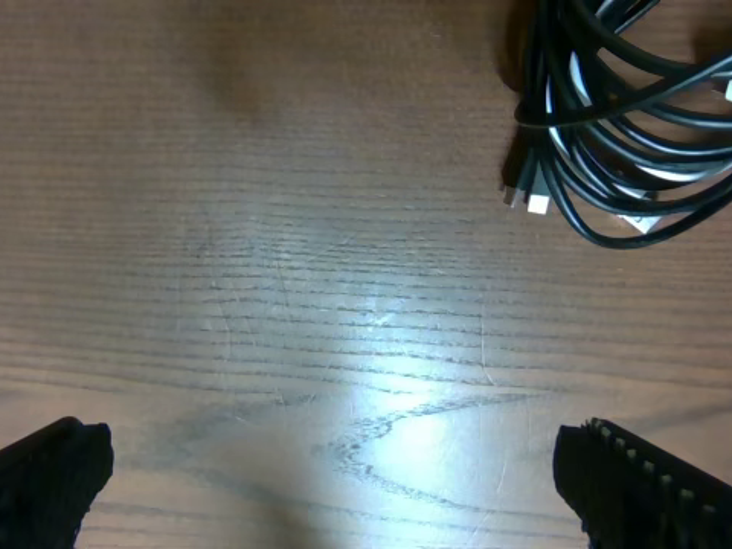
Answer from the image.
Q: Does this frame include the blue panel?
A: nope
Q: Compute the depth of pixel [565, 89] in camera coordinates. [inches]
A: Approximately 6.5 inches.
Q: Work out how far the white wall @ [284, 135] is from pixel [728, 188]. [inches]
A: I don't see any white wall in this image.
